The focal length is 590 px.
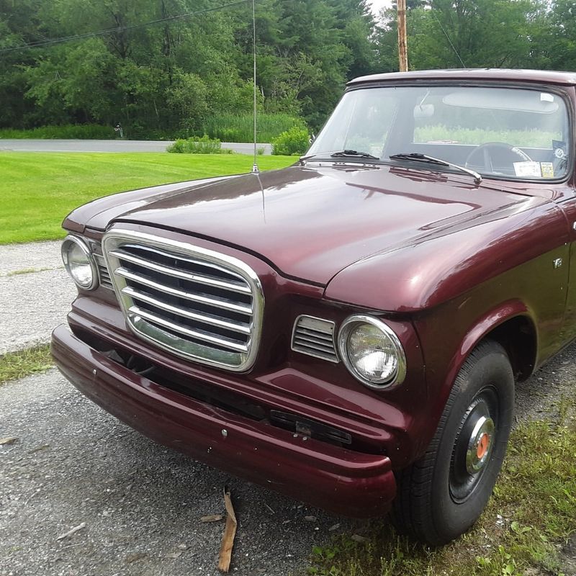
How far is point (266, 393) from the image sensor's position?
209cm

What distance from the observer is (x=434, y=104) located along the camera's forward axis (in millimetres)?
3457

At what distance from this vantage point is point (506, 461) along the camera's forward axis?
9.62ft

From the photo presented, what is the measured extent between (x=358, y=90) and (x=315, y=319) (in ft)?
7.92

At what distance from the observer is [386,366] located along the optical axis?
6.23 ft

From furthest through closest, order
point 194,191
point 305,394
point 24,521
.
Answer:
point 194,191, point 24,521, point 305,394

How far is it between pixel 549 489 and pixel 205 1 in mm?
42943

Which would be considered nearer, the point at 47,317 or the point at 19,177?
the point at 47,317

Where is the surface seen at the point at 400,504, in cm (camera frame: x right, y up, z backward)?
(41, -78, -214)

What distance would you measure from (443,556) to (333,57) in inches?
2257

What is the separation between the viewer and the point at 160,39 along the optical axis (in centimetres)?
3950

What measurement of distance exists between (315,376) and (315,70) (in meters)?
53.8

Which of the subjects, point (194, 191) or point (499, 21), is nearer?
point (194, 191)

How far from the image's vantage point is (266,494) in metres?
2.76

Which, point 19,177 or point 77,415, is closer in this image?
point 77,415

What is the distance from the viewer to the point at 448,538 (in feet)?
7.58

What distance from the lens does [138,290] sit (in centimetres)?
248

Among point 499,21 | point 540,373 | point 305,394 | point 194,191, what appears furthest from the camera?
point 499,21

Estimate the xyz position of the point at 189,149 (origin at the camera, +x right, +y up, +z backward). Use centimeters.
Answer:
(-362, 507, -2175)

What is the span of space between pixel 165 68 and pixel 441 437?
41.3m

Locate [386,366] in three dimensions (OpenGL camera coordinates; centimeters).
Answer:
(31, -25, -190)

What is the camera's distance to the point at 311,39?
181 feet

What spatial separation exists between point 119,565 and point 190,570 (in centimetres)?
27
